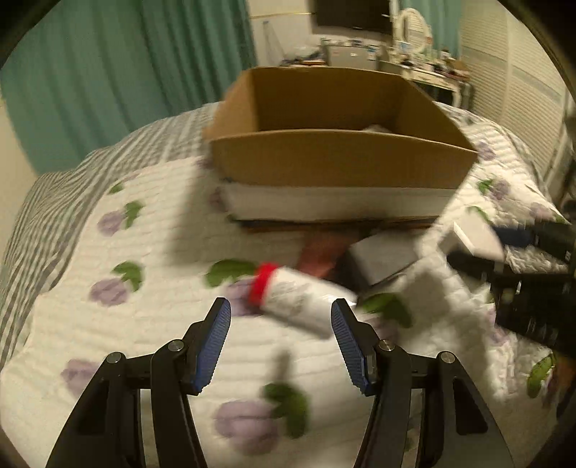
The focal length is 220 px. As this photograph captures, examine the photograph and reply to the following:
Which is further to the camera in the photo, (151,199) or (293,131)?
(151,199)

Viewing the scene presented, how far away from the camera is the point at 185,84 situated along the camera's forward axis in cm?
153.3

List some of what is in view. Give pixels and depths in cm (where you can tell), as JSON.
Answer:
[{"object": "cluttered dresser", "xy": [425, 68]}, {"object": "grey box", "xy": [381, 259], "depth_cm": 16.2}, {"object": "floral quilt", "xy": [126, 317], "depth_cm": 15.5}, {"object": "white slab", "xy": [334, 205], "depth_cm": 17.5}, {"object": "red cap", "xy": [262, 284], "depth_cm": 16.2}, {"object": "open cardboard box", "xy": [338, 158], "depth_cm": 13.5}]

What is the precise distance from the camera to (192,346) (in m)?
0.08

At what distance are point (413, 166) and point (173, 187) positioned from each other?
10.34 inches

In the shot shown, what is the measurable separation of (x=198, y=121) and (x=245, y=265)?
0.34 meters

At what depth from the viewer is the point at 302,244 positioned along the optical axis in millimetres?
216

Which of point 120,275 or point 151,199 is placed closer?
point 120,275

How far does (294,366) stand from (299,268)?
8.8cm

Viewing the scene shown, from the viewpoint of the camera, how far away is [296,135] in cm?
12.2

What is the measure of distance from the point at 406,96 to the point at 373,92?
49 mm

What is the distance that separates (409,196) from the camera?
0.16 m

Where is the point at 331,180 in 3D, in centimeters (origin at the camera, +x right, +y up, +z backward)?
(3.8, 4.7, -15.2)

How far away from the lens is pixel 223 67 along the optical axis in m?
1.48

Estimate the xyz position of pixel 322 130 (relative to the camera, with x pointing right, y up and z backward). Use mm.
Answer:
(26, 70, -119)

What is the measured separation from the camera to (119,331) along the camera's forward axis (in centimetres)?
14.3

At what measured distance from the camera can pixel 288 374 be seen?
0.476 feet

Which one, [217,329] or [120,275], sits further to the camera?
[120,275]
